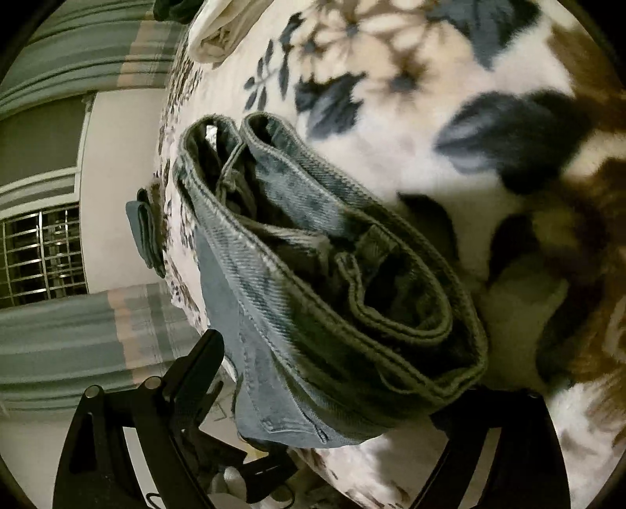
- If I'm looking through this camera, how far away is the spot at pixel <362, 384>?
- Maybe 6.9 centimetres.
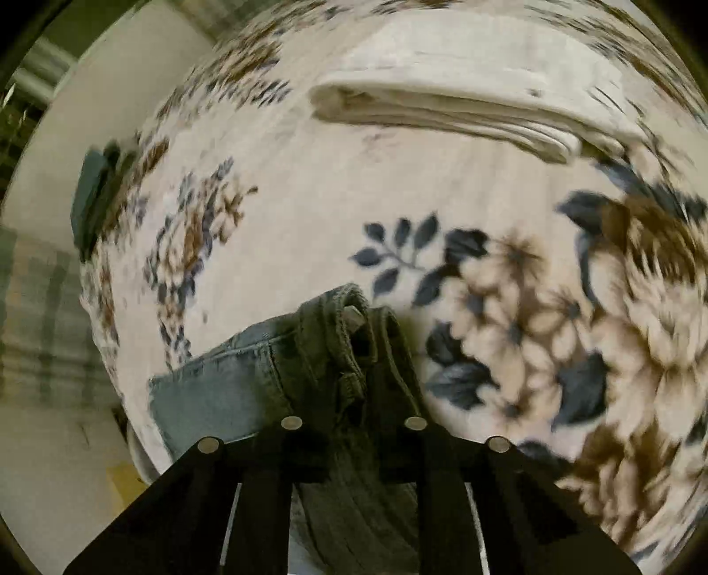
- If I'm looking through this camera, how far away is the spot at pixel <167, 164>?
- Maybe 38.6 centimetres.
